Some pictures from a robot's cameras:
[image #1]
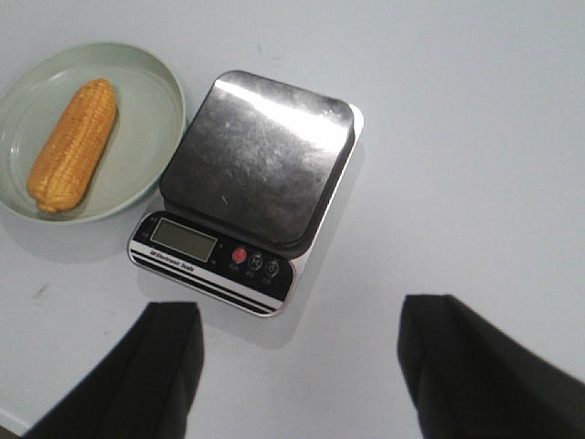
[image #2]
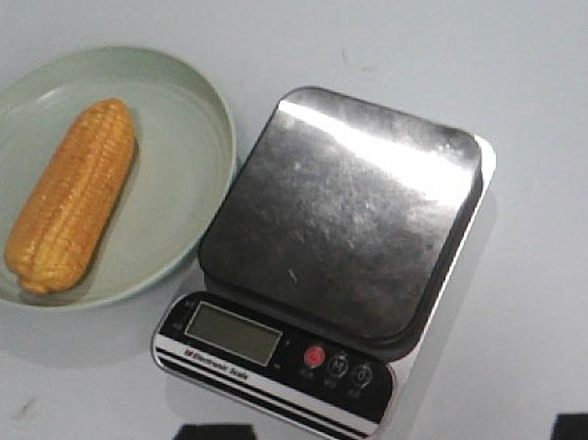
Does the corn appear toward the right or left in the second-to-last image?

left

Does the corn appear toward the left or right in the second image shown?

left

